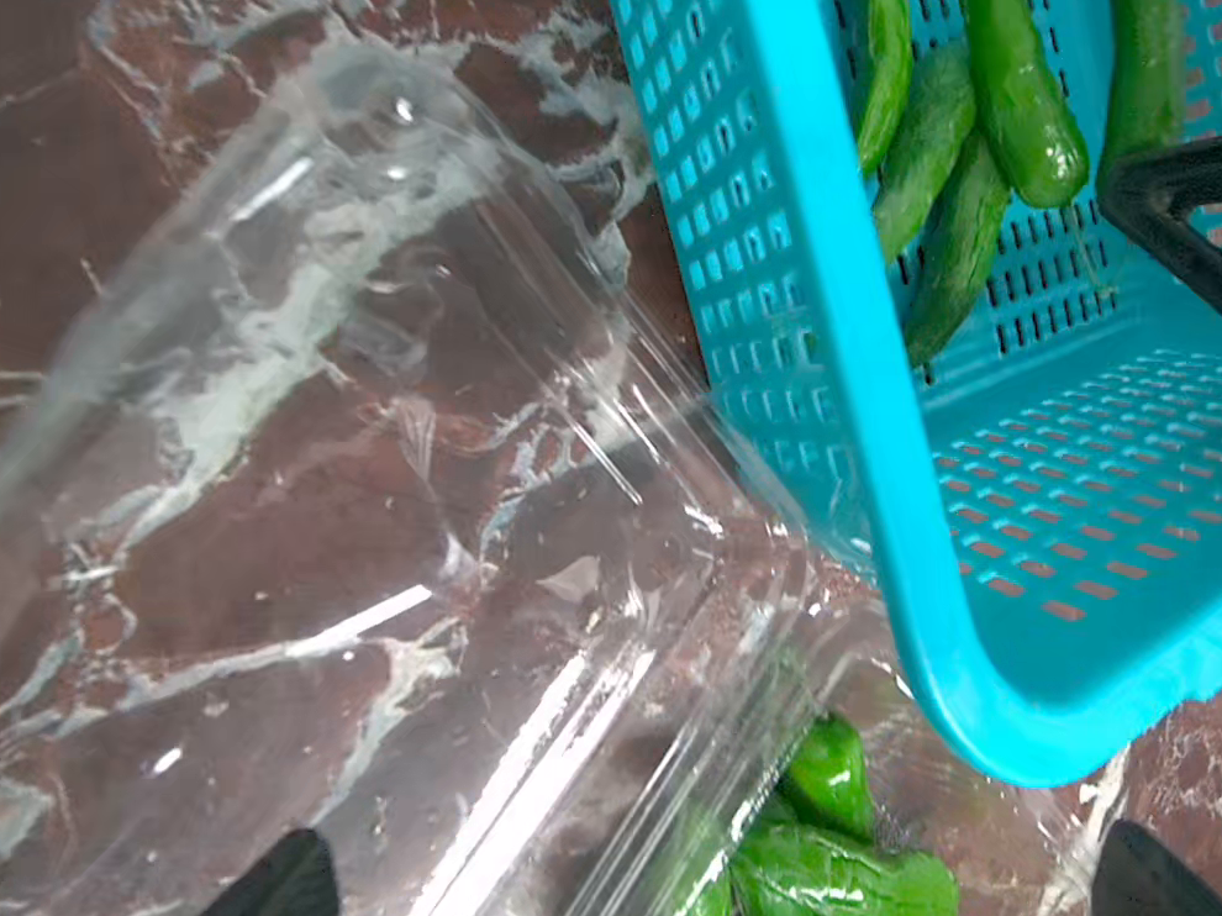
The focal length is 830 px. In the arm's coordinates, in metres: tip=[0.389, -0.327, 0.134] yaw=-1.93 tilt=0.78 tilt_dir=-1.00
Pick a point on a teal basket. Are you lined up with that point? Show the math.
Teal basket: at (1102, 503)
Spot straight below the gripper: (460, 682)
Gap right in the picture ≈ 0.135 m
Gap up in the picture ≈ 0.038 m
Picture right, in the arm's axes = (cos(yaw), sin(yaw)) = (cos(-1.93), sin(-1.93)) = (-0.352, -0.936)
Picture up, in the arm's axes = (-sin(yaw), cos(yaw)) = (0.936, -0.352)
Move = gap right × picture right + gap up × picture up = 0.135 × (-0.352, -0.936) + 0.038 × (0.936, -0.352) = (-0.012, -0.140) m
New position = tip + move = (0.389, -0.327) + (-0.012, -0.140) = (0.377, -0.467) m
Distance to move = √((-0.012)² + (-0.140)²) = 0.141 m
Lined up (within 0.02 m)? 0.141 ≥ 0.02, so no
